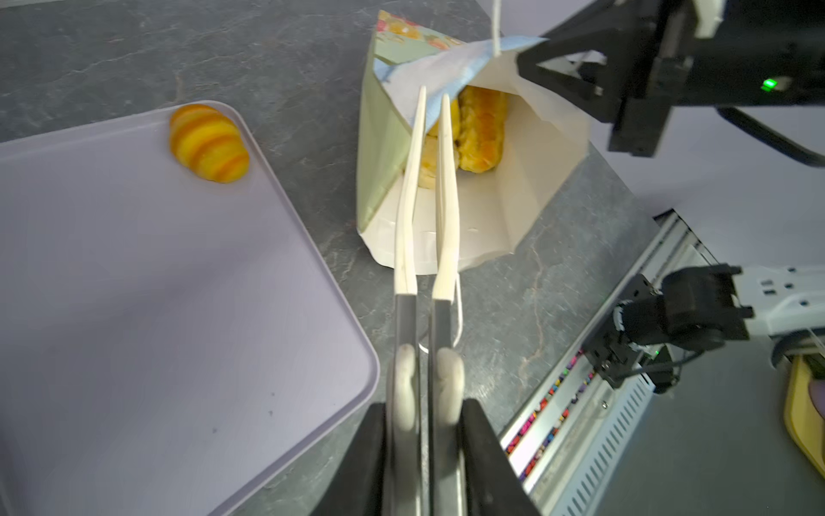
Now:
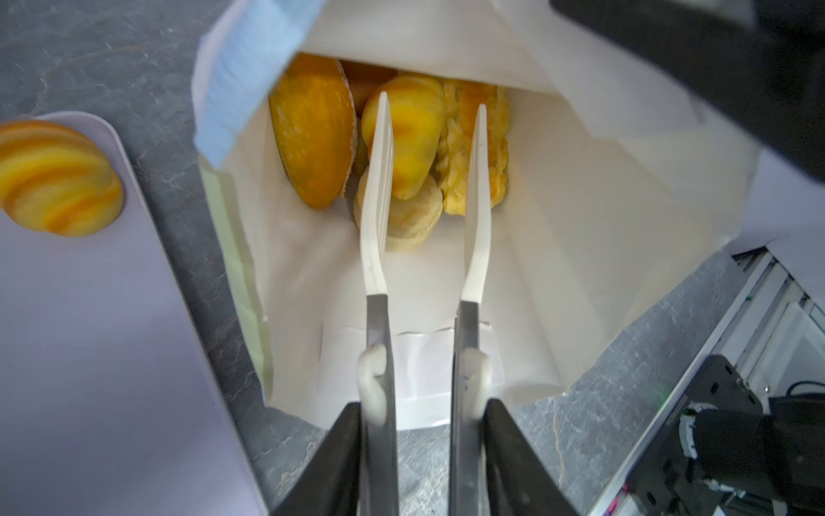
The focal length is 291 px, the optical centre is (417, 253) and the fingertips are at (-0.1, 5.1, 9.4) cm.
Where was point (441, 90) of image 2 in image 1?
[465, 89]
